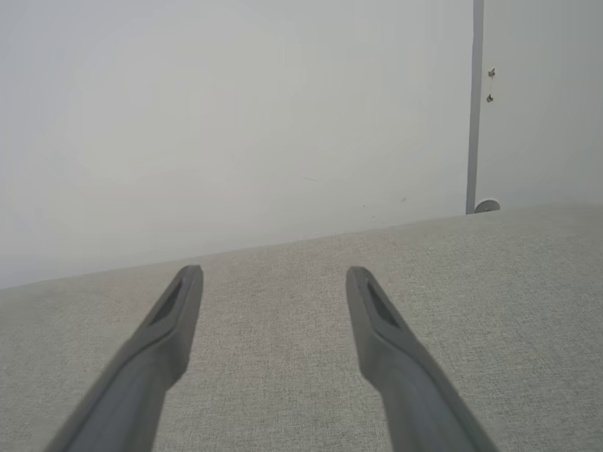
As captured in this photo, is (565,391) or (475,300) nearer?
(565,391)

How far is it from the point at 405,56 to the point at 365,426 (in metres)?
0.47

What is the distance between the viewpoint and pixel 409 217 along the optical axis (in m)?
0.63

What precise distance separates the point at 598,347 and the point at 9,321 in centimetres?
56.9

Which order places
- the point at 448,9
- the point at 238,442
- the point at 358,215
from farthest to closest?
the point at 358,215, the point at 448,9, the point at 238,442

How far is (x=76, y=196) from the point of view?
1.939 ft

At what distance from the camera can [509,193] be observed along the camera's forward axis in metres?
0.68

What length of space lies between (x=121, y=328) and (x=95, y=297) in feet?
0.32

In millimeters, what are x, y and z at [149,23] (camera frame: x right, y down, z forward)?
(-209, -281, 476)

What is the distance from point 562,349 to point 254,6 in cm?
49.6

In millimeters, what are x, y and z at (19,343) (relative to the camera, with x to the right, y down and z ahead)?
(-295, 124, 359)

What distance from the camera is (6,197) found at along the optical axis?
58.7 centimetres

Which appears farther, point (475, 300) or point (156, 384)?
point (475, 300)

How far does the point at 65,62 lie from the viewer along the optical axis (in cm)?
49.1

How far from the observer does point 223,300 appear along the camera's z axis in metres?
0.36

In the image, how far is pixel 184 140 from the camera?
55.4 cm

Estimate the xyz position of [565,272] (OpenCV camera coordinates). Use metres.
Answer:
(0.225, 0.040, 0.330)

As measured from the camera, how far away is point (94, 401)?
0.214 feet

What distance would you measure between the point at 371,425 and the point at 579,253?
260 mm

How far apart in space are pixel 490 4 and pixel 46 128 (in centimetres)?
69.2

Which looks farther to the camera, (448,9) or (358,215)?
(358,215)

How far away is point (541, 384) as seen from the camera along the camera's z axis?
0.792ft

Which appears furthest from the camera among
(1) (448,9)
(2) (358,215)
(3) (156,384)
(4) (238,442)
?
(2) (358,215)
